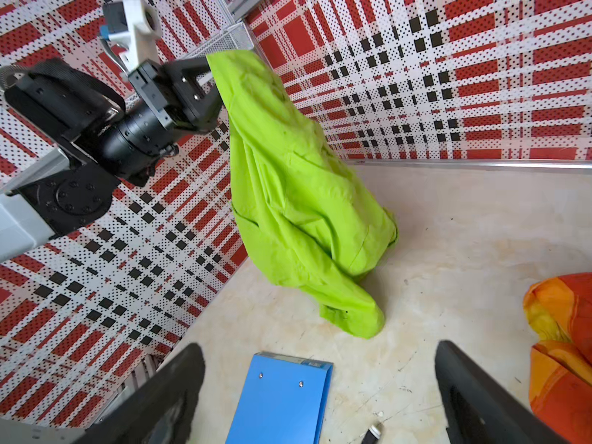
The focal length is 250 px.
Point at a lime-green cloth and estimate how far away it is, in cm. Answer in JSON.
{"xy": [316, 228], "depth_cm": 32.3}
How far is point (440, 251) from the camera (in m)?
0.440
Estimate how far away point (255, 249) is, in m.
0.333
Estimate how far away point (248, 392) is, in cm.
43.0
